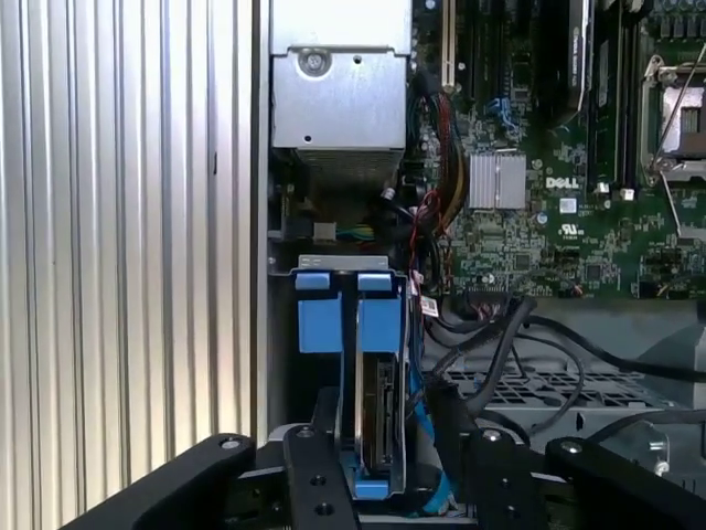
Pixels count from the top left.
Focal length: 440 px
(1) Point to the flat silver-grey hard disk. It may not be in the frame, in which case answer "can't see it".
Solution: <381, 425>
(2) What's the camera's distance to the spot at pixel <191, 109>? I need it in millimeters. Answer in a sentence.
Solution: The range from the camera to the spot at pixel <191, 109> is 359 mm.
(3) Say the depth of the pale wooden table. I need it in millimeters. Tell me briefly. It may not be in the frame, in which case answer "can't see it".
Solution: can't see it
